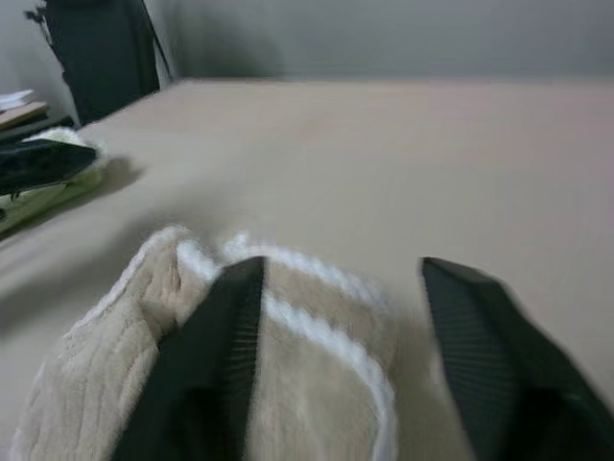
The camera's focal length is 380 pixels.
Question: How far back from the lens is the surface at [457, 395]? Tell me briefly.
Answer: The range from the camera to the surface at [457, 395] is 8 cm.

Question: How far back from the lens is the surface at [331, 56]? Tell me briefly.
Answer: The range from the camera to the surface at [331, 56] is 83 cm.

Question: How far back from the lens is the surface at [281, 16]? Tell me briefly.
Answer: The range from the camera to the surface at [281, 16] is 82 cm.

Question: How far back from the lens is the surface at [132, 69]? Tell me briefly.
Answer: The range from the camera to the surface at [132, 69] is 83 cm.

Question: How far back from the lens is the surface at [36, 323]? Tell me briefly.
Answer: The range from the camera to the surface at [36, 323] is 26 cm.

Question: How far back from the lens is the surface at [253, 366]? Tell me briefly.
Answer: The range from the camera to the surface at [253, 366] is 8 cm.

